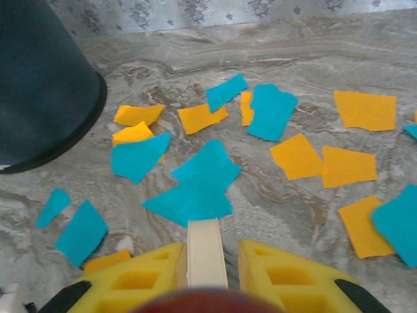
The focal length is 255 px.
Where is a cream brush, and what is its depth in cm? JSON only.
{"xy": [207, 248], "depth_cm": 9.3}
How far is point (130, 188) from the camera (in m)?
0.309
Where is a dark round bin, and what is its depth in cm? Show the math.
Position in the image: (39, 84)
Endpoints: (53, 12), (53, 159)
Size in pixels = 159 − 12 = 147 px
Real size ≈ 19.9 cm
Depth = focal length × real size / size in pixels = 255 × 19.9 / 147 = 34.5 cm
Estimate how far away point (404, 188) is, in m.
0.242
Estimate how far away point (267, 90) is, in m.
0.349
